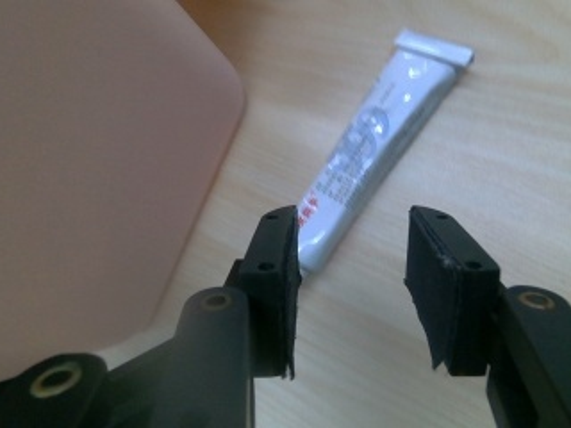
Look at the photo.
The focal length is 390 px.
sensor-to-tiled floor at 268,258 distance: not in this picture
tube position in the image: 379,141
